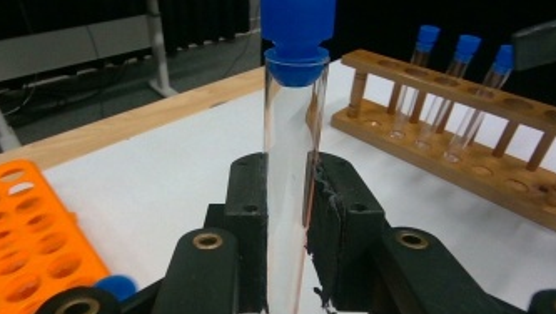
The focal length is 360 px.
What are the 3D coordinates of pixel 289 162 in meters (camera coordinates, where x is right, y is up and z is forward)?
(0.002, -0.001, 0.076)

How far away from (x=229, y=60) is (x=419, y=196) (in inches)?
83.61

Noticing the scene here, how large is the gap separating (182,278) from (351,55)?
1.211ft

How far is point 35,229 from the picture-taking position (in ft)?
0.717

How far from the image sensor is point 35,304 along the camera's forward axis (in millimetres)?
177

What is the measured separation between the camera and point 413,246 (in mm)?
72

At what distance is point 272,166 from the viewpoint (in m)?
0.078

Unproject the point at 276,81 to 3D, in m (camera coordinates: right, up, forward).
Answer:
(0.000, 0.014, 0.069)

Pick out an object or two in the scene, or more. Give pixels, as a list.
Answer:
- clear test tube [293,114]

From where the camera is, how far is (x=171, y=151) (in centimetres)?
37.8

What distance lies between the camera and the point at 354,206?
0.078m

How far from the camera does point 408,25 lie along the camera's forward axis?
1.059m

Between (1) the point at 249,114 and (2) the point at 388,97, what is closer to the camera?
(1) the point at 249,114

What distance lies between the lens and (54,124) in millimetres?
1577

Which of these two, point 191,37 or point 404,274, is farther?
point 191,37

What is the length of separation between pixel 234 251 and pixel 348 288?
0.029 m

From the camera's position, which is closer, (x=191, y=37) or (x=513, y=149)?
(x=513, y=149)

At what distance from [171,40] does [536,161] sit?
88.39 inches
